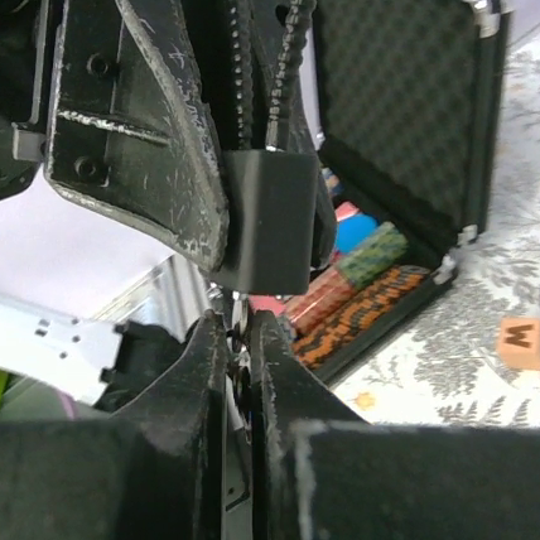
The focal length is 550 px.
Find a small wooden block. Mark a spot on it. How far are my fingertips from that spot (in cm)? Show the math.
Where the fingertips would meet: at (240, 323), depth ≈ 14.9 cm
Small wooden block: at (522, 347), depth ≈ 40.1 cm
Ahead = object depth − fingertip depth = 40.1 − 14.9 = 25.2 cm
Right of the fingertips ≈ 20.7 cm
Down from the fingertips ≈ 4.9 cm
Total distance = √(ahead² + right² + down²) = √(25.2² + 20.7² + 4.9²) = 33.0 cm
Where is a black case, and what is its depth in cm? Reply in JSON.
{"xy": [410, 34], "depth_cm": 46.7}
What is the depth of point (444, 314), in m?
0.490
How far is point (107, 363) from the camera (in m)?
0.471
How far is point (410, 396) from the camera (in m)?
0.463
